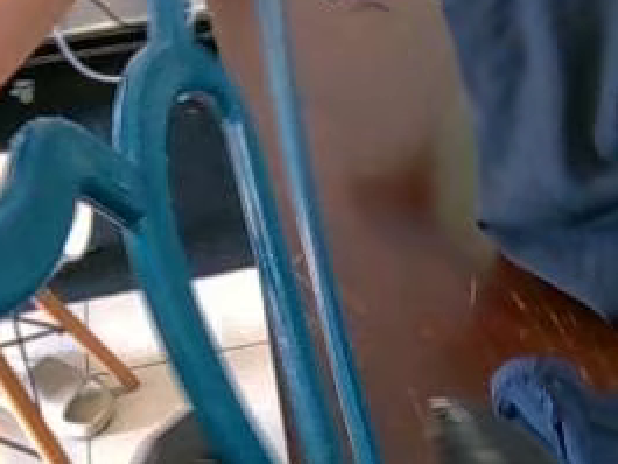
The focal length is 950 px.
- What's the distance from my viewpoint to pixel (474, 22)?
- 37.6cm.
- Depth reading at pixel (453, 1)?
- 38.2cm.
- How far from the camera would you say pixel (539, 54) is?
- 35.5cm.
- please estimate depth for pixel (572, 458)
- 33.3cm.
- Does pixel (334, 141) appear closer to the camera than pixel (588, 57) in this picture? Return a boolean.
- False
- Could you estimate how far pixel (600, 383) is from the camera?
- 36.5cm.
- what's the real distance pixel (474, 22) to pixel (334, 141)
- 15.0cm.
